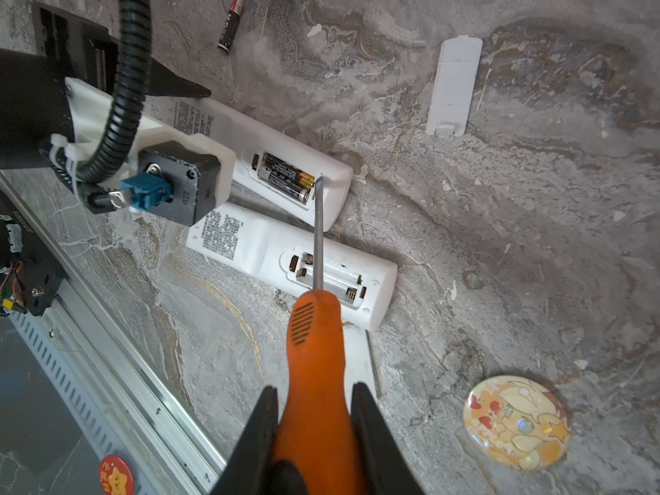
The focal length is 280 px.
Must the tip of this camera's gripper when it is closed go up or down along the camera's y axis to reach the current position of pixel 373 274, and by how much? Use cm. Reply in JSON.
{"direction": "up", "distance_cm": 3.2}

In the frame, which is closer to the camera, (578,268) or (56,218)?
(578,268)

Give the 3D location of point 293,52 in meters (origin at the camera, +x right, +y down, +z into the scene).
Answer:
(-0.031, -0.153, 0.228)

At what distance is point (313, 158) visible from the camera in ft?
0.676

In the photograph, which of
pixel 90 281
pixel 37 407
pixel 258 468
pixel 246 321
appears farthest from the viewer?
pixel 37 407

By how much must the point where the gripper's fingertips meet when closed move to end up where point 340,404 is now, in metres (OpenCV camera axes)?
(0.011, -0.009, -0.018)

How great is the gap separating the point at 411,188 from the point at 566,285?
110mm

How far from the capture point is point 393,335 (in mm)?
212

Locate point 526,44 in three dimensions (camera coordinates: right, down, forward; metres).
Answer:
(0.126, -0.122, 0.186)

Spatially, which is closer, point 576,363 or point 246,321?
point 576,363

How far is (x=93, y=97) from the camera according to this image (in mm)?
137

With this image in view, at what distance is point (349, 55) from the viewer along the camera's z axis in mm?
216

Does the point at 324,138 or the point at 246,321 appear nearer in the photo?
the point at 324,138

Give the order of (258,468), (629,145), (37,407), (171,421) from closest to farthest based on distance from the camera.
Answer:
(258,468) < (629,145) < (171,421) < (37,407)

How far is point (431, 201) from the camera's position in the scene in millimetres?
203

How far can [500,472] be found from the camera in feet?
0.643

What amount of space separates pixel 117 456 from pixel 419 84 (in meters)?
0.437

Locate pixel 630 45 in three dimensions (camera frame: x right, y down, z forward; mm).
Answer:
(174, -110, 173)

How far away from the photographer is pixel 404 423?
0.694ft

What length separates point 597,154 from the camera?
0.179m

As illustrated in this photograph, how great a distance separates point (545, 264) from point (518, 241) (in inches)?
0.79

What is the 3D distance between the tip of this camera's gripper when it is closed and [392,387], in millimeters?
139

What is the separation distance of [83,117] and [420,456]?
0.978 ft

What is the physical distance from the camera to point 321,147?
223 mm

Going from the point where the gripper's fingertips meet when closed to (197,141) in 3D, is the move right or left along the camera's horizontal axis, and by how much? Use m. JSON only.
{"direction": "left", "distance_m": 0.061}

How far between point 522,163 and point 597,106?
0.155 feet

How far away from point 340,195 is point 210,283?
5.78 inches
